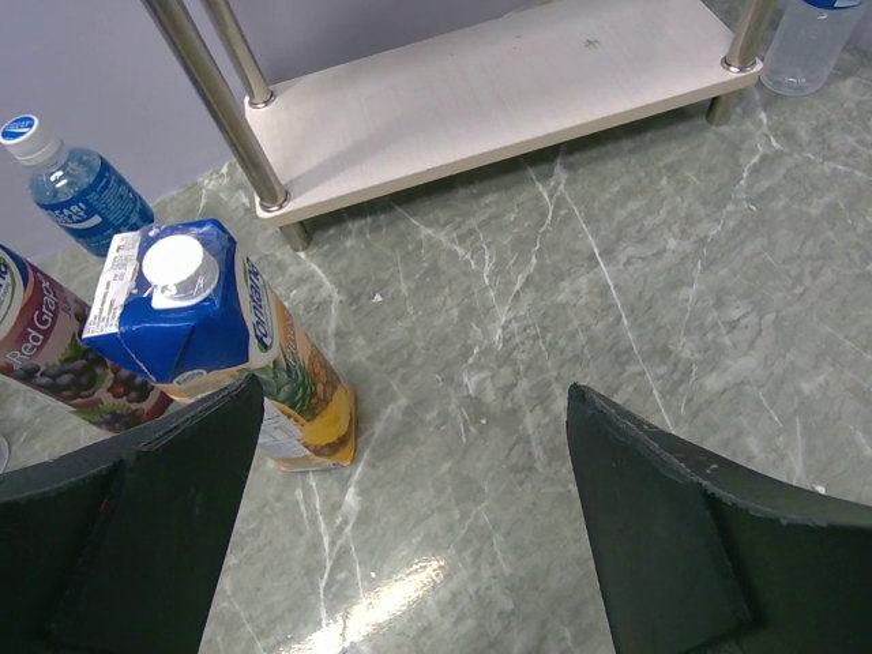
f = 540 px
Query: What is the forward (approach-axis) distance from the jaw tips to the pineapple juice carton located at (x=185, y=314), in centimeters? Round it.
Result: 8 centimeters.
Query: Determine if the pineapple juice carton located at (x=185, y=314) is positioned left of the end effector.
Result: Yep.
